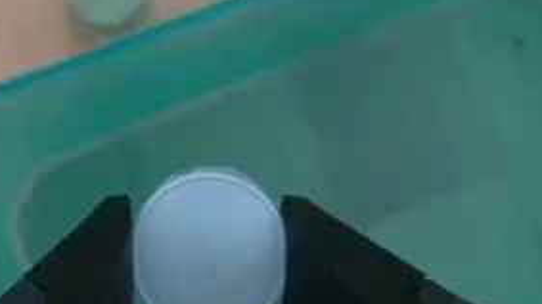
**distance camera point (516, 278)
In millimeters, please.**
Around 183 mm.

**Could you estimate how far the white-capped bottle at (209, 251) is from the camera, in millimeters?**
Around 95 mm.

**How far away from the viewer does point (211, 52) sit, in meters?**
Around 0.17 m.

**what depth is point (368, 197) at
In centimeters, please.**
Around 18 cm.

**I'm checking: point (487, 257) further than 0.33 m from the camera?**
No.

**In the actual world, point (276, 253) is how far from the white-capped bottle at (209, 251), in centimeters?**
Around 1 cm.

